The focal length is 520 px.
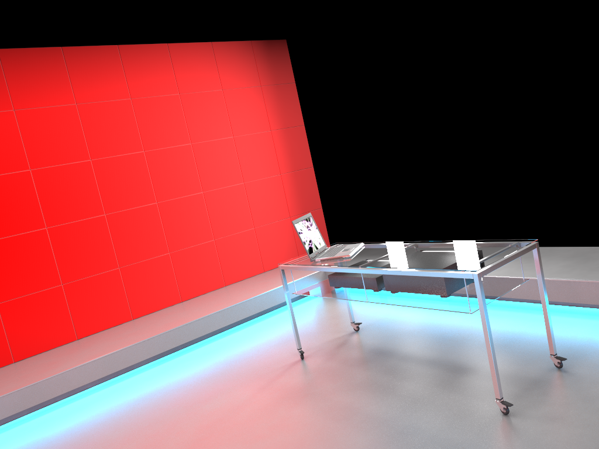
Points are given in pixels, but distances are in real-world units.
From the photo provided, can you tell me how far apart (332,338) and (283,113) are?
117 inches

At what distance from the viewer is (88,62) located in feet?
15.2

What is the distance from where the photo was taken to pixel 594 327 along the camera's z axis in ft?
10.1

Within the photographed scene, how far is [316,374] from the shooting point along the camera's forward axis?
3.29 m

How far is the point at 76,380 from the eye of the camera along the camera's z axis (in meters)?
3.72

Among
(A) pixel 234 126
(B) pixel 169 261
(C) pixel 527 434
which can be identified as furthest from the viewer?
(A) pixel 234 126

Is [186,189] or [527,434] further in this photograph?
[186,189]

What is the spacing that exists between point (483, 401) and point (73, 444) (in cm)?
232

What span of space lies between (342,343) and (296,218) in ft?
8.04

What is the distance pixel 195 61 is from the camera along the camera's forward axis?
208 inches

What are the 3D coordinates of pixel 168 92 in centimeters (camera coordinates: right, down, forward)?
(-129, -130, 508)

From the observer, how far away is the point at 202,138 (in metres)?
5.29

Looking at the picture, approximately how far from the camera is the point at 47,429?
3344mm

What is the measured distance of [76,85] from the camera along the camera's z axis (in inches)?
180

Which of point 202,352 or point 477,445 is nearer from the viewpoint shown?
point 477,445

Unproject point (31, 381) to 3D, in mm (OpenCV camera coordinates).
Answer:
(-1857, 1090, 3600)

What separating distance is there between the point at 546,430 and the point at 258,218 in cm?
389

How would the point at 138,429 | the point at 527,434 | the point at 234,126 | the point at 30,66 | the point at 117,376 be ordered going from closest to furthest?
the point at 527,434 < the point at 138,429 < the point at 117,376 < the point at 30,66 < the point at 234,126

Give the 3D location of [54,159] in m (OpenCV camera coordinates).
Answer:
(-2.09, -0.55, 4.43)

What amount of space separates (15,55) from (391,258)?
11.6 ft

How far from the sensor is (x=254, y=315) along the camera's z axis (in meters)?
4.88

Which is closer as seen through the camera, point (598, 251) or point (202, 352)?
point (598, 251)

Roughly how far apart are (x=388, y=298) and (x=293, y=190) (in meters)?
3.21
